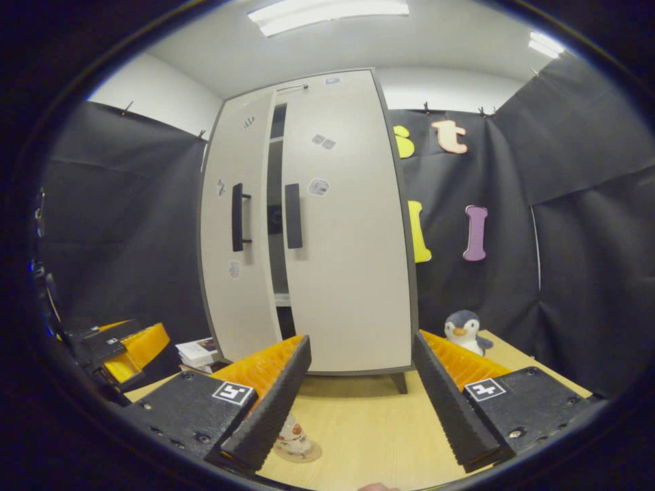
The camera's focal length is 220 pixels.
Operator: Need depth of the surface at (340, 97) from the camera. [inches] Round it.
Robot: 18 in
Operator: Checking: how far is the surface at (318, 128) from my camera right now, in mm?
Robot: 467 mm
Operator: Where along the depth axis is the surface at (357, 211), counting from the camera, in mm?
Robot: 440 mm
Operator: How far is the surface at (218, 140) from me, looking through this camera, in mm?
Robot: 509 mm
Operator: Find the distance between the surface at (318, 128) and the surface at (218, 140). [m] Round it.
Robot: 0.30 m
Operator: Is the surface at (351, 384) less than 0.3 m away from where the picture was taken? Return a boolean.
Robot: false
